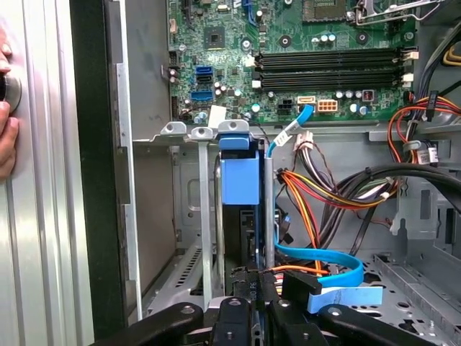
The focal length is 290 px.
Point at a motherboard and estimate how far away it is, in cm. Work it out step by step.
Position in the image: (261, 59)
Edge pixels: (170, 62), (412, 62)
Span in the image = 412 - 170 = 242 px
Actual span ≈ 23.8 cm
Depth = focal length · actual span / span in the image = 290 · 23.8 / 242 = 28.5 cm
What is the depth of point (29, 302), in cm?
36.6
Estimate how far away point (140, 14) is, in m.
0.24
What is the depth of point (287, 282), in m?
0.13
